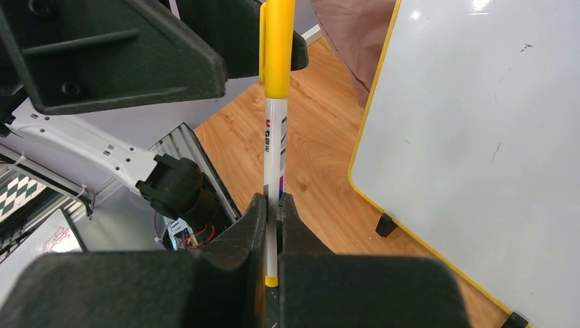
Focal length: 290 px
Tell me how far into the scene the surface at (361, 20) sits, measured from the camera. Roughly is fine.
Roughly 0.37 m from the viewpoint.

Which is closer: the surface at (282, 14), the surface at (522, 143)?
The surface at (282, 14).

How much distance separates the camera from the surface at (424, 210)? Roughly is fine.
Maybe 0.34 m.

